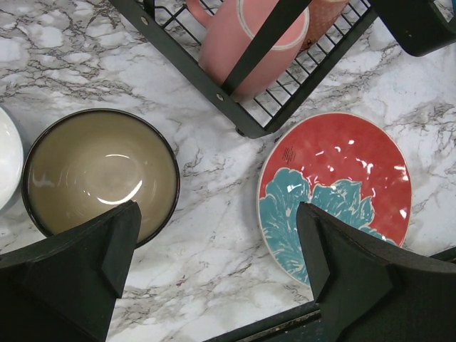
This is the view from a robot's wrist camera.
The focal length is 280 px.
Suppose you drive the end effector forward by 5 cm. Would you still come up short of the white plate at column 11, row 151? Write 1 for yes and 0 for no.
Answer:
1
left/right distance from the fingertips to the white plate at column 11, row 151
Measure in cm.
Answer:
20.5 cm left.
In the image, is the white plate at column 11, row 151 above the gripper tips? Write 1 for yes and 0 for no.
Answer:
1.
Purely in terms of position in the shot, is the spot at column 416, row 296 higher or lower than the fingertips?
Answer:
Lower.
